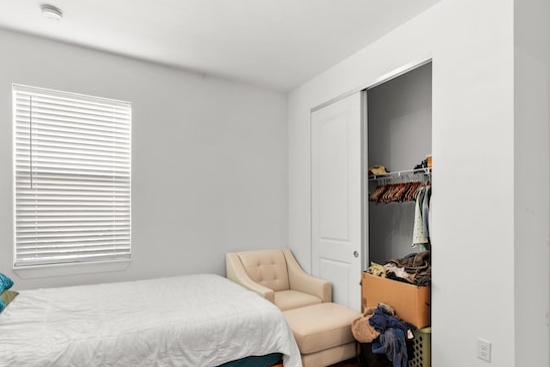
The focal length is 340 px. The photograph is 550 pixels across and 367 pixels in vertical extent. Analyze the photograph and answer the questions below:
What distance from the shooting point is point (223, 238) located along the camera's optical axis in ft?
11.8

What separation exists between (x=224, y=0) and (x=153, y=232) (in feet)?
6.86

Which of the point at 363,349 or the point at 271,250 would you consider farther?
the point at 271,250

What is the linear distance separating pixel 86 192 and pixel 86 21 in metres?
1.36

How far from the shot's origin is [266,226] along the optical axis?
3877mm

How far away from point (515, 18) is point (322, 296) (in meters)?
2.54

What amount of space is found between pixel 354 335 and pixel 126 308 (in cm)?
162

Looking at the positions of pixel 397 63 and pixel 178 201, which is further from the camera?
pixel 178 201

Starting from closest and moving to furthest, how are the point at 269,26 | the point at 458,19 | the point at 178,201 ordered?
the point at 458,19
the point at 269,26
the point at 178,201

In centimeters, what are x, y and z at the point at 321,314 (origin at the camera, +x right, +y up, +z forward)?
(39, -108, 280)

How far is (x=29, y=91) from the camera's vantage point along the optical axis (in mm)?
2834

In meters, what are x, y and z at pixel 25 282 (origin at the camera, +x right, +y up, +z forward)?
(-2.01, -0.80, 2.77)

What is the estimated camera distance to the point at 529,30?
80.3 inches

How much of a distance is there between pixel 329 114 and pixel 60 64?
2.41m

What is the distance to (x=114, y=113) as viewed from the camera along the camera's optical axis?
3176 mm

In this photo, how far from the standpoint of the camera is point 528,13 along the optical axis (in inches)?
80.1

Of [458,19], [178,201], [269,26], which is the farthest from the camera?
[178,201]

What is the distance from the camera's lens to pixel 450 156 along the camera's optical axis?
2.25 metres

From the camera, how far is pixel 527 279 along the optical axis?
1.96 metres

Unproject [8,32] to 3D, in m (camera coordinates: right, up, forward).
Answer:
(-2.10, 1.19, 2.76)

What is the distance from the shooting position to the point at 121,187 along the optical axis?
10.4 feet

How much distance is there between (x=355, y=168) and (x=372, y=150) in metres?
0.87

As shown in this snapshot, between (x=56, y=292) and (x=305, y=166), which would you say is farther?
(x=305, y=166)
